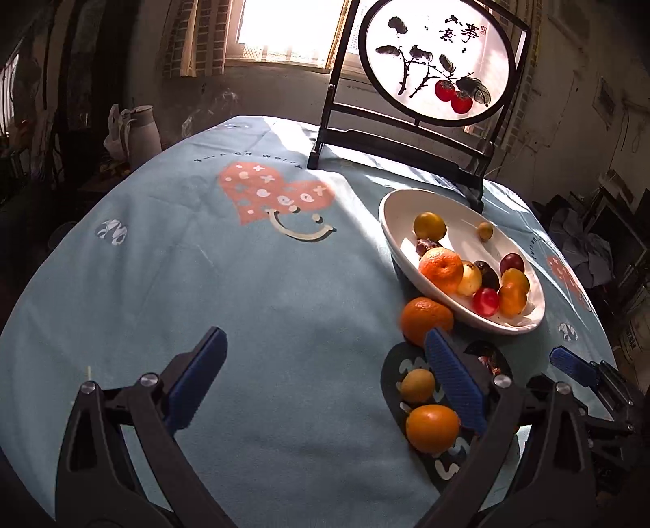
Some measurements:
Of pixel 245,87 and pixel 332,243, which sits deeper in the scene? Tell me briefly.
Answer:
Pixel 245,87, I'd say.
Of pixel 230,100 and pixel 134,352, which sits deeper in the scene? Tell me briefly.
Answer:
Pixel 230,100, I'd say.
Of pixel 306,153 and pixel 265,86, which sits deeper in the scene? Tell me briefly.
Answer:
Pixel 265,86, I'd say.
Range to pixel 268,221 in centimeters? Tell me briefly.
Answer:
Somewhere near 26.6 cm.
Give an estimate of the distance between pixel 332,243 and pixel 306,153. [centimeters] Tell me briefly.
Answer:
Roughly 25.5 cm.
